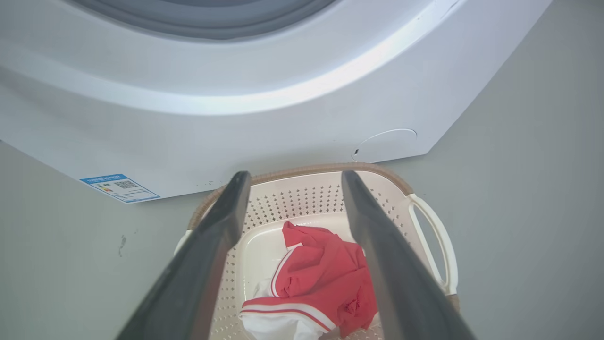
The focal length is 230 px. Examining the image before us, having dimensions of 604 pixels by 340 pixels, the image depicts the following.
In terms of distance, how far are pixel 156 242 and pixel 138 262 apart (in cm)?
4.6

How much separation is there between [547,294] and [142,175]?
70.5 centimetres

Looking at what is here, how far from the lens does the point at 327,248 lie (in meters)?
0.342

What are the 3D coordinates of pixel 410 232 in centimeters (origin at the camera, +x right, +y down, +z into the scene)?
(14.6, 9.2, 31.1)

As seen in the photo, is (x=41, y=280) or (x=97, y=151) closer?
(x=97, y=151)

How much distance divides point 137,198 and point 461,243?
611 mm

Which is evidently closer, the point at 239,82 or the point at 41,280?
the point at 239,82

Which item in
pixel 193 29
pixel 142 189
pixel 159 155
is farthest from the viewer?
pixel 142 189

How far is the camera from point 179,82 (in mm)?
258

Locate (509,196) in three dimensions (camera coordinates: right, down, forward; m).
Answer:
(0.426, 0.067, 0.466)

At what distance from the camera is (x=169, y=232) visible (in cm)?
45.6

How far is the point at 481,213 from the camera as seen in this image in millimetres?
452

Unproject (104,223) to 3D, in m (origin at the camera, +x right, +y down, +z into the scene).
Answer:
(-0.402, 0.122, 0.470)

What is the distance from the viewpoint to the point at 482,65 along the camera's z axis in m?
0.281

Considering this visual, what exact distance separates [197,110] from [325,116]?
0.161 metres

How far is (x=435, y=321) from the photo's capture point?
1.94 inches

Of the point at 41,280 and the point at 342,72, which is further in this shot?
the point at 41,280

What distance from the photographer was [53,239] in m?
0.461

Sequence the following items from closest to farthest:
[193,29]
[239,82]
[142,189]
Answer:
[193,29], [239,82], [142,189]

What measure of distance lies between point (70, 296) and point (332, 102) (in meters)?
0.582

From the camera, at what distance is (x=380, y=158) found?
1.501 ft

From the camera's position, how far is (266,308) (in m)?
0.305

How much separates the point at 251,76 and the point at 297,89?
0.187 ft
